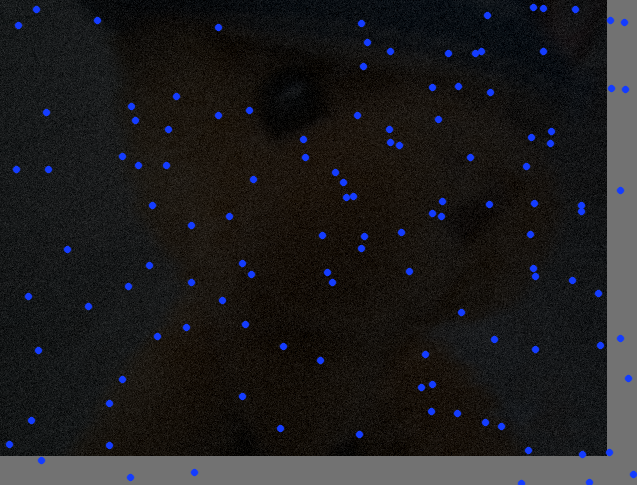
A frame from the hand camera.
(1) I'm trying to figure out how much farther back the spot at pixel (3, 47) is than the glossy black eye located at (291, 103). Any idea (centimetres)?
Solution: 33.8 cm
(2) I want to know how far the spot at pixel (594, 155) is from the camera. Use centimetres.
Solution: 38.8 cm
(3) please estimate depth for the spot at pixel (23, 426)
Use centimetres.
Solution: 27.0 cm
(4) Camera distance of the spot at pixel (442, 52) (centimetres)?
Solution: 4.6 cm
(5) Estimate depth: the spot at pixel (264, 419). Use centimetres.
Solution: 5.9 cm
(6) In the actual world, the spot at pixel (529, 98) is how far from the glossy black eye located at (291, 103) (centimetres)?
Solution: 4.6 cm
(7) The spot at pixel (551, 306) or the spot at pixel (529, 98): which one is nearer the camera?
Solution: The spot at pixel (529, 98)
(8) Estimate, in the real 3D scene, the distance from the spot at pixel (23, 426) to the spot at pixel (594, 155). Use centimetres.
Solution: 81.5 cm
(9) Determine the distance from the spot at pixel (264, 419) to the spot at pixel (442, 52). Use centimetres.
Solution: 8.0 cm
